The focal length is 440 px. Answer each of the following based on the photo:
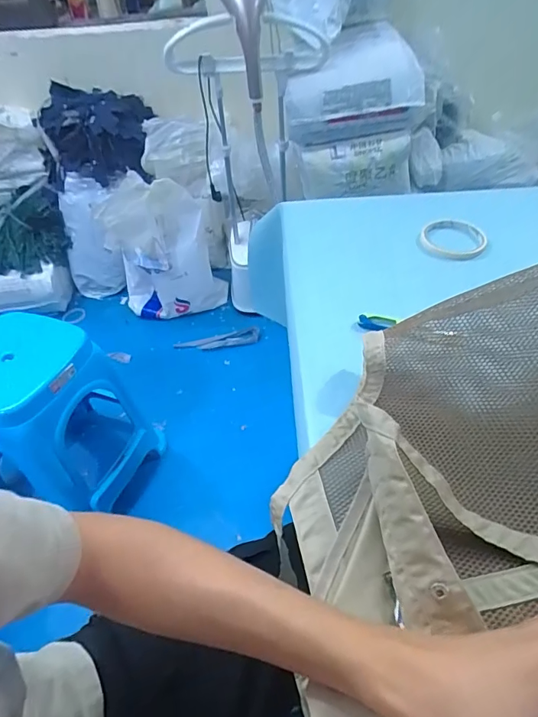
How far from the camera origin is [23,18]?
158.3 cm

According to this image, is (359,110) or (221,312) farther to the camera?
(221,312)

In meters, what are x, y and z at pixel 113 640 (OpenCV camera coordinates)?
(-0.158, 0.286, 0.447)

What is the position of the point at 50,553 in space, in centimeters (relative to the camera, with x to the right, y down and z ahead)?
(-14.2, 12.7, 28.6)

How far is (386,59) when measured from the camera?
4.124ft

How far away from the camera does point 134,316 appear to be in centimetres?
176.6

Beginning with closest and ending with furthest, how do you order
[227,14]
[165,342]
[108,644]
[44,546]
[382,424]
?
[44,546] < [382,424] < [108,644] < [227,14] < [165,342]

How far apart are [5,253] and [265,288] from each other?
42.15 inches

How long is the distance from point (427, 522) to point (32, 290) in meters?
1.776

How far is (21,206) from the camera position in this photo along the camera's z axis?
175.0 cm

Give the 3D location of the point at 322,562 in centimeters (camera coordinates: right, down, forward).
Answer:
(4.0, 15.4, 33.2)

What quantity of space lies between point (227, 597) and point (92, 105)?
1.908 meters

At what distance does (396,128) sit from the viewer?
4.332ft

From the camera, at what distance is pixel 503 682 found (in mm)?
221

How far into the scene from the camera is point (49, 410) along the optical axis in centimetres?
90.6

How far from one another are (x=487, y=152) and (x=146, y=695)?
170.4 cm

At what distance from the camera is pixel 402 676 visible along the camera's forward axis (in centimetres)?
23.6

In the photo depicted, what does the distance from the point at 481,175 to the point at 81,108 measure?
1.456 meters

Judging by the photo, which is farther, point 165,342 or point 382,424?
point 165,342

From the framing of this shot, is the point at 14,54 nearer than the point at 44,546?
No

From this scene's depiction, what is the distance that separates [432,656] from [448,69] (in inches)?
68.22

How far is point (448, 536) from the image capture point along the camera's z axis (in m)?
0.336

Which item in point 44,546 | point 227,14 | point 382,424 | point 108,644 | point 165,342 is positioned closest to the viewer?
point 44,546
